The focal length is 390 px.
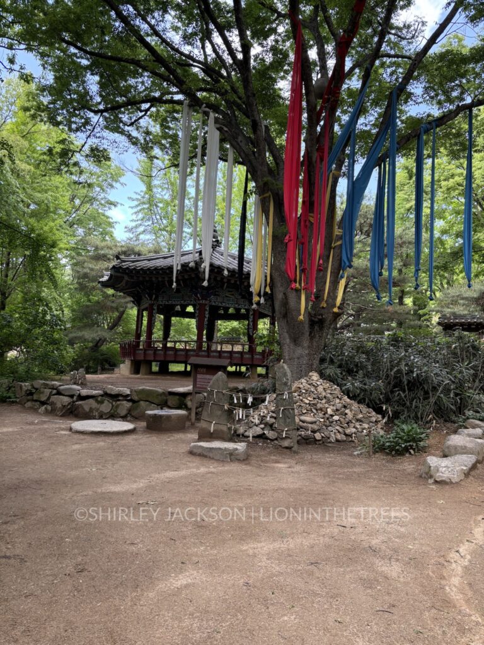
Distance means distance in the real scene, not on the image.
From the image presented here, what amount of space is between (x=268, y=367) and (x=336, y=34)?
23.6ft

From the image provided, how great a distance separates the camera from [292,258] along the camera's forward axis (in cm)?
569

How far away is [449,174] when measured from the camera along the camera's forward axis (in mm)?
12930

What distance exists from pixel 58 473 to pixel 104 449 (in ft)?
3.94

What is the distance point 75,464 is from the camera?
4.54 meters

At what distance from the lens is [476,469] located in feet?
14.4

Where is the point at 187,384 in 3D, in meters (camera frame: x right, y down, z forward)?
(-1.31, 1.50, 9.40)

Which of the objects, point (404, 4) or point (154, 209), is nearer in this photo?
point (404, 4)

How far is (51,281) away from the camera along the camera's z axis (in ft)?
31.5

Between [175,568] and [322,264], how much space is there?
5230mm

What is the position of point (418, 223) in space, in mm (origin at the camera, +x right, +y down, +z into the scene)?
(2980, -1663, 6574)

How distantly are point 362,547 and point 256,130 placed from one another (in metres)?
6.63

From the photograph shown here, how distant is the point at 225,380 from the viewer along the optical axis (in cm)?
602

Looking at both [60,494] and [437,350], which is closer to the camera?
[60,494]

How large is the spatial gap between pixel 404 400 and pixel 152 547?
211 inches

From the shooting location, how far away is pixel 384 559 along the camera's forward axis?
7.95 ft

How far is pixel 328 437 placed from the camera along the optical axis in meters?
6.10

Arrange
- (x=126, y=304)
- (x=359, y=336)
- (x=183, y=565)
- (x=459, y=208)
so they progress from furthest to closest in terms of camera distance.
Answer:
(x=126, y=304)
(x=459, y=208)
(x=359, y=336)
(x=183, y=565)

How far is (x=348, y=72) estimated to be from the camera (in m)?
7.26

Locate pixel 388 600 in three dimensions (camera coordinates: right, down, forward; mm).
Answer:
(748, 1421, 1991)

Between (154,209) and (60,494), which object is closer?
(60,494)

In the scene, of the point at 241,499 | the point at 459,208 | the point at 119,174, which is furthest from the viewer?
the point at 119,174

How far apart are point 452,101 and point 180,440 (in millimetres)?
7925
